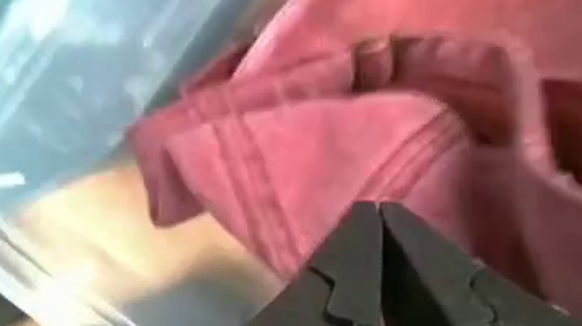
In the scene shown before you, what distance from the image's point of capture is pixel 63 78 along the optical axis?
153 mm

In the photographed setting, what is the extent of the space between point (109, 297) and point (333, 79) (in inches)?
7.07

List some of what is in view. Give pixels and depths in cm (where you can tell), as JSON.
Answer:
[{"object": "clear plastic bin", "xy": [20, 131]}, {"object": "pink-maroon hat", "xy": [456, 131], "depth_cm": 17.8}]

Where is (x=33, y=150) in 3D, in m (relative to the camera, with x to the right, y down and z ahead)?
(-0.073, -0.004, 0.156)

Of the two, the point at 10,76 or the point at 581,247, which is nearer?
the point at 581,247

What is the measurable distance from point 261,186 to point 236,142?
17 millimetres

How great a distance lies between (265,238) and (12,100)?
0.078m

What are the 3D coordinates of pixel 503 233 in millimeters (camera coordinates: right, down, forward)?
(64, 21, 154)

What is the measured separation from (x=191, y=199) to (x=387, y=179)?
62 mm

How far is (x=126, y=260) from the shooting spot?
11.49 inches

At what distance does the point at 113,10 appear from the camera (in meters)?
0.155

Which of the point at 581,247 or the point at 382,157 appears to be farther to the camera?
the point at 382,157

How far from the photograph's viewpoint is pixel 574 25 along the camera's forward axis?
0.210m

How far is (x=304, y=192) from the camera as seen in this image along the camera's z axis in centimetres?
16.3

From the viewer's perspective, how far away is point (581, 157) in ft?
0.558

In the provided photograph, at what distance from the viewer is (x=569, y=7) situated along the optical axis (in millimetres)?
213

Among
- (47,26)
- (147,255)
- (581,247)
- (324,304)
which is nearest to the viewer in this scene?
(324,304)

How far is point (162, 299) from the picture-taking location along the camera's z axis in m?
0.290
